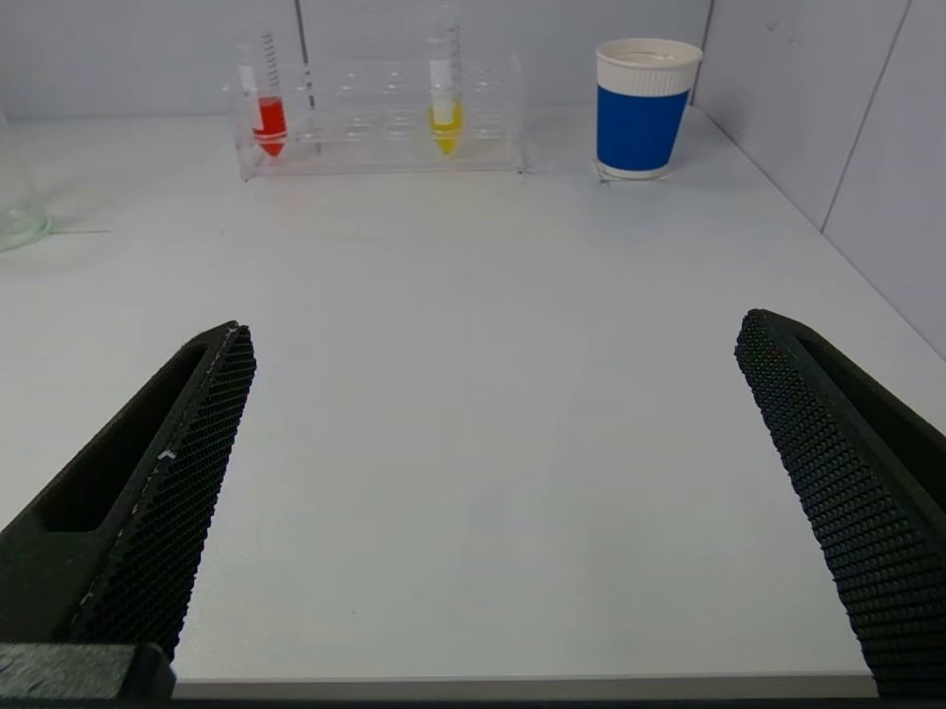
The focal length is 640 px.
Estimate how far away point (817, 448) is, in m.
0.10
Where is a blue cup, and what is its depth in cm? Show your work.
Pixel: (644, 65)
Edge pixels: (597, 108), (684, 108)
Size in pixels = 684 − 597 = 87 px
Real size ≈ 6.4 cm
Distance from the camera = focal length × real size / size in pixels = 640 × 6.4 / 87 = 47.1 cm
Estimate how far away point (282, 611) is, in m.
0.23
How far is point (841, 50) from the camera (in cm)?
41.1
